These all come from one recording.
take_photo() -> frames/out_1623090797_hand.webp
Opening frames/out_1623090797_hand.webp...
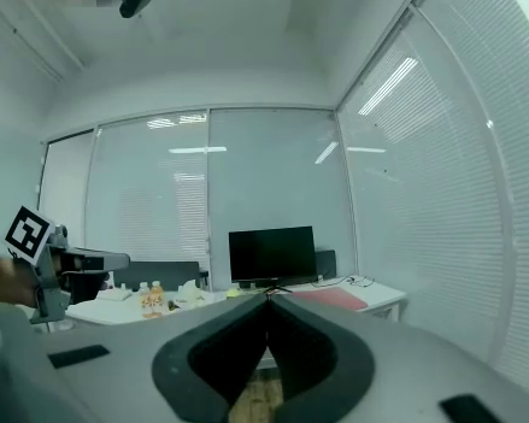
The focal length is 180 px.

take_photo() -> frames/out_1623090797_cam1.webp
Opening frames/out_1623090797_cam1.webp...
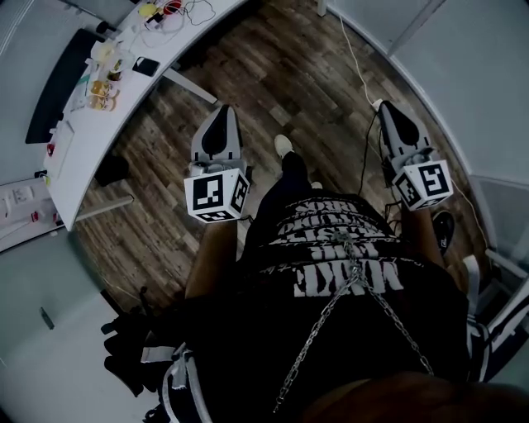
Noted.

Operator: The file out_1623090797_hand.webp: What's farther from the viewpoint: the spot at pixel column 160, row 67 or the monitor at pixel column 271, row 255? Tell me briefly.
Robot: The spot at pixel column 160, row 67 is further away.
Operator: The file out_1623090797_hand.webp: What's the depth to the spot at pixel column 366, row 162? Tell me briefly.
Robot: 129 cm or so.
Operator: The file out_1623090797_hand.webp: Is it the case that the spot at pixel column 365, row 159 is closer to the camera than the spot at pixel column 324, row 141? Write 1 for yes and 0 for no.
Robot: 1
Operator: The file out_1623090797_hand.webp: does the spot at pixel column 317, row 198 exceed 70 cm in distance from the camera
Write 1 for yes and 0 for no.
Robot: 1
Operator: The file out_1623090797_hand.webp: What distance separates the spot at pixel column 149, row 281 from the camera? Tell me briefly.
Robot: That's 132 cm.
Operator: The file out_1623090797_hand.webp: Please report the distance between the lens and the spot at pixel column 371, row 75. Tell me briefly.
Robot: I'd estimate 105 cm.
